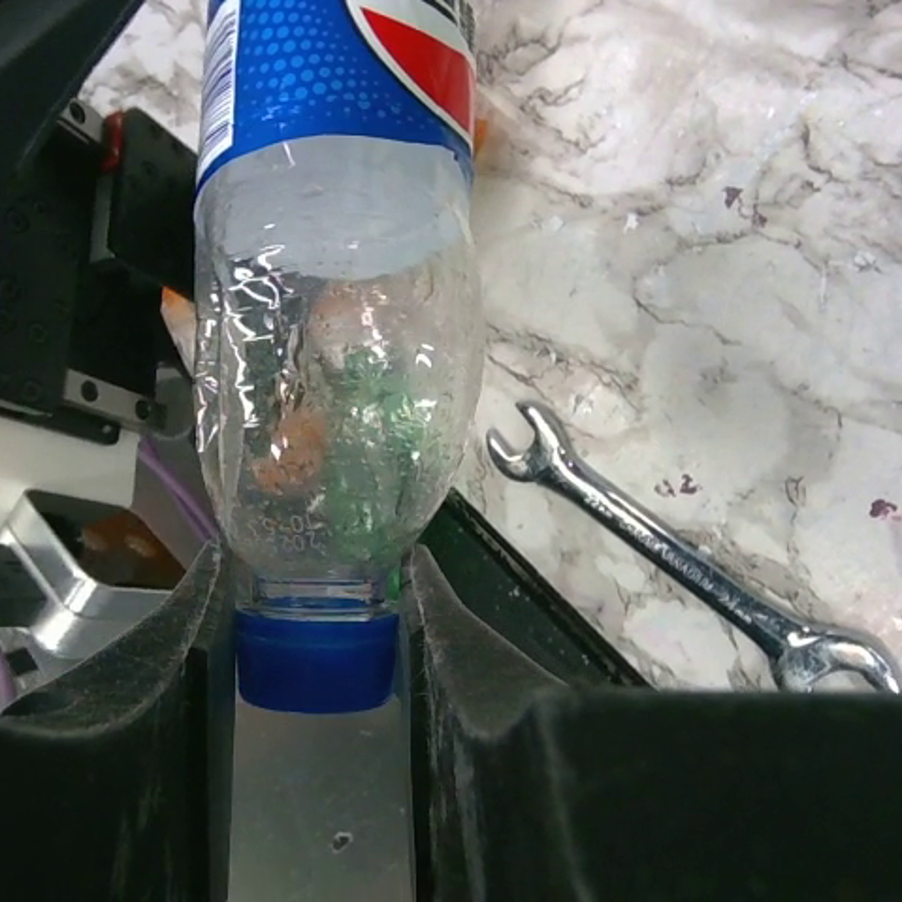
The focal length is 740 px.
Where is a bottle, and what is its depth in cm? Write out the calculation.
Position in the image: (338, 368)
Edges: (196, 355), (481, 355)
Span in the image = 481 - 196 = 285 px
Physical span: about 4.9 cm
Depth = focal length * physical span / span in the image = 740 * 4.9 / 285 = 12.7 cm
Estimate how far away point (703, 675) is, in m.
0.367
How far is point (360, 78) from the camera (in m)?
0.120
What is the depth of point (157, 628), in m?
0.104
